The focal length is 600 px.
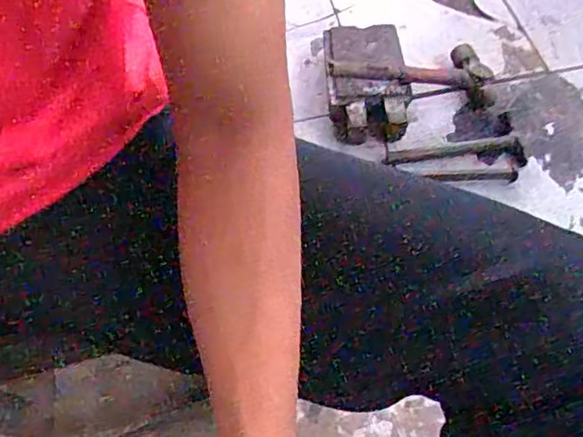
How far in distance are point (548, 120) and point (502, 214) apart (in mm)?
169

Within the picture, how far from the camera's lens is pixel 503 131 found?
894 mm

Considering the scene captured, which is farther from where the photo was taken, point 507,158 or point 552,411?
point 507,158

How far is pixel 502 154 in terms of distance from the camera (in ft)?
2.869

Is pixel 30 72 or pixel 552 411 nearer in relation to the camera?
pixel 30 72

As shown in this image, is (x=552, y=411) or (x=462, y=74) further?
(x=462, y=74)

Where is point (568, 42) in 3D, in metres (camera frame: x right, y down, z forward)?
(0.451, -0.287, 0.979)

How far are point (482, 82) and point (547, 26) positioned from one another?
7.11 inches

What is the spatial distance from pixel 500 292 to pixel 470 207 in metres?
0.127

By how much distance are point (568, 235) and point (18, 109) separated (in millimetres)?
694

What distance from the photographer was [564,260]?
2.572ft

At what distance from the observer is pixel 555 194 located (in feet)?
2.803

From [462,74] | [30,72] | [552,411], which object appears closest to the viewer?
[30,72]

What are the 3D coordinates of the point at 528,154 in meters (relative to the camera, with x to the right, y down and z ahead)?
(0.344, -0.092, 0.875)

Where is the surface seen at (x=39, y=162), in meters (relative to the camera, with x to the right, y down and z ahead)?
(-0.151, -0.034, 0.361)

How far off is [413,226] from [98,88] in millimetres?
632

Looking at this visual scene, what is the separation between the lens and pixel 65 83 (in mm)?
356

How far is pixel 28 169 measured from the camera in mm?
361

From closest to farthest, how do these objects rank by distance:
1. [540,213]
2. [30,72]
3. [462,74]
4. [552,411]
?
[30,72]
[552,411]
[540,213]
[462,74]

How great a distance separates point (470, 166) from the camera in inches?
34.81

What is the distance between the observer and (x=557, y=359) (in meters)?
0.772

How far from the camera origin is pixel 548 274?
2.629 ft

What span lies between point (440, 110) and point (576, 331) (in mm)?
382
